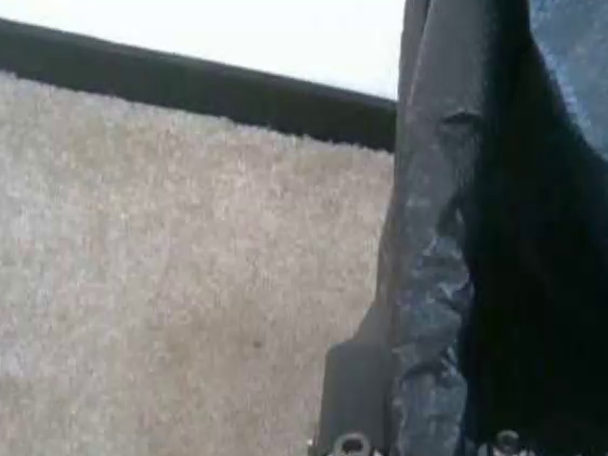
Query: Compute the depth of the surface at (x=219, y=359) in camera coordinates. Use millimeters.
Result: 485 mm from the camera.
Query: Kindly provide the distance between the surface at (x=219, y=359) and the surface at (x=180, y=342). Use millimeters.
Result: About 37 mm, straight-line.
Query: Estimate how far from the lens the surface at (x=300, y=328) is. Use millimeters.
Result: Maybe 506 mm.
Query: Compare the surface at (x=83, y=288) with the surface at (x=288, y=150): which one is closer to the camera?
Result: The surface at (x=83, y=288) is nearer.
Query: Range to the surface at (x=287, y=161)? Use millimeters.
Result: It's roughly 595 mm from the lens.
